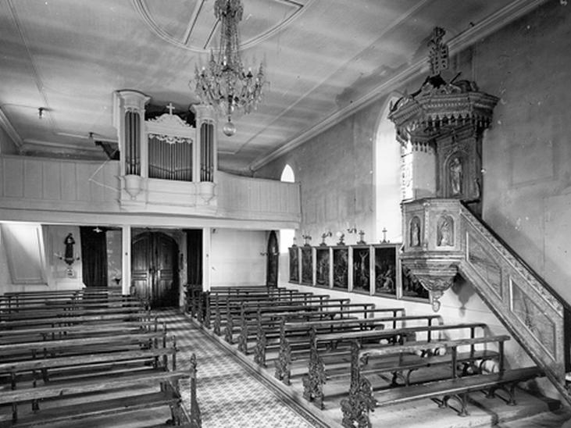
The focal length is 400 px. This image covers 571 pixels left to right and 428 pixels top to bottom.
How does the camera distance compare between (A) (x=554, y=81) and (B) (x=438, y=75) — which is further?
(B) (x=438, y=75)

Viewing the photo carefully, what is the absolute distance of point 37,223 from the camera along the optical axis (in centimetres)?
1150

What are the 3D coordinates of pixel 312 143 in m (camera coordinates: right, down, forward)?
(0.93, -2.42, 13.55)

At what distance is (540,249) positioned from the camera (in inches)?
239

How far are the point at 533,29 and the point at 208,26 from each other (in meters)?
5.45

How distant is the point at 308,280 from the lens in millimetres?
13025

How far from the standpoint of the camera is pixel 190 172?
1149 cm

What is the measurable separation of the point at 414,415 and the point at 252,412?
2046 mm

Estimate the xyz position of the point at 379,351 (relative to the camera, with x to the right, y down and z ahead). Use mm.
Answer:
(1079, 1591, 4593)

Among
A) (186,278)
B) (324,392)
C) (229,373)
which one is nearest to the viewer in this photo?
(324,392)

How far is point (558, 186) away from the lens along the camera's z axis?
587cm

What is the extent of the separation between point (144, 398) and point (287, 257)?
11.1 metres

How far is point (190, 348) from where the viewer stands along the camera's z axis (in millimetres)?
8828

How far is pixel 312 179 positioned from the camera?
1344 cm

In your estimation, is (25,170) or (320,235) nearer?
(25,170)

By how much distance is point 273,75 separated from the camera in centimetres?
939

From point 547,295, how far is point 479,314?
2091mm

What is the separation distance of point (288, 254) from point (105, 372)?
9.41 m

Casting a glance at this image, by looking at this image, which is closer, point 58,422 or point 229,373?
point 58,422

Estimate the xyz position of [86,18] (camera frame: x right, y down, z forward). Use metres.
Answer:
(-3.57, -3.50, 6.98)

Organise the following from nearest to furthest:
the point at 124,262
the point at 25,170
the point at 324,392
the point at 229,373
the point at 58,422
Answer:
the point at 58,422, the point at 324,392, the point at 229,373, the point at 25,170, the point at 124,262

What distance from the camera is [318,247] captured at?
1238cm

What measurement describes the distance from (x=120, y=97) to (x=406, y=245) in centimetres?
823
